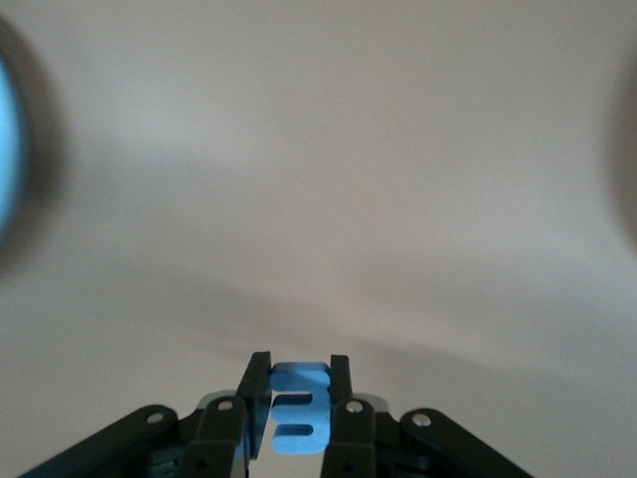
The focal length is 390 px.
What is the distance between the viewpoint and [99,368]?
0.802 feet

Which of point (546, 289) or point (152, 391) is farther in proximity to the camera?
point (152, 391)

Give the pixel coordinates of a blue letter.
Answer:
(299,413)

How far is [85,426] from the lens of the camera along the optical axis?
0.25 metres

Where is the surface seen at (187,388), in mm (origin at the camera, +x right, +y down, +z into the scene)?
(-81, 92, 240)

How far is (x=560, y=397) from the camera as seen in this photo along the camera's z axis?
22.1 centimetres

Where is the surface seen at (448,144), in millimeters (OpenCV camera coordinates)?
(72, -52, 216)

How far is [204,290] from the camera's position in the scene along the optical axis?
23.5 centimetres

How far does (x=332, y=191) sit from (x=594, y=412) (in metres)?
0.20

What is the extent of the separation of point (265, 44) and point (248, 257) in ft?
0.40

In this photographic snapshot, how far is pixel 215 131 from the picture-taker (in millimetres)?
227

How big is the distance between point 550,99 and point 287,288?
0.589 ft

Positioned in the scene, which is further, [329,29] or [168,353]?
[168,353]

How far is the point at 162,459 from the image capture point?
105mm

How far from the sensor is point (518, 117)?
0.21 m

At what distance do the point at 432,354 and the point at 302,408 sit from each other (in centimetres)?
10.4

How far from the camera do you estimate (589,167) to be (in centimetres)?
21.0
